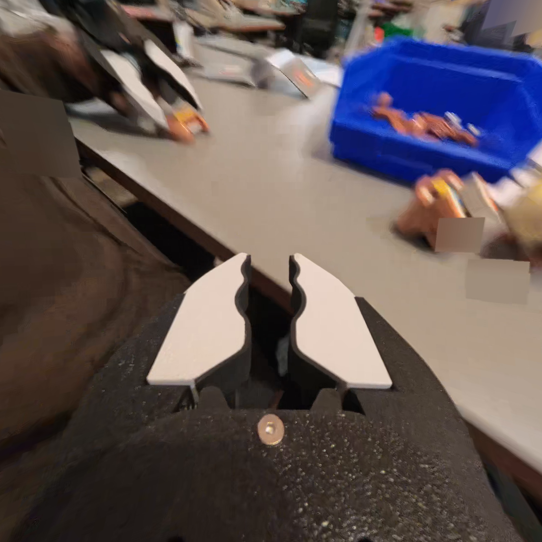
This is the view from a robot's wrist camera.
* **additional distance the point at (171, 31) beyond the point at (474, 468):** 21 inches
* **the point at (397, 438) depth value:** 2 inches
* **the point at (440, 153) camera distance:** 10 inches
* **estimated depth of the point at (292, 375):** 3 inches
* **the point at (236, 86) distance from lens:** 20 inches
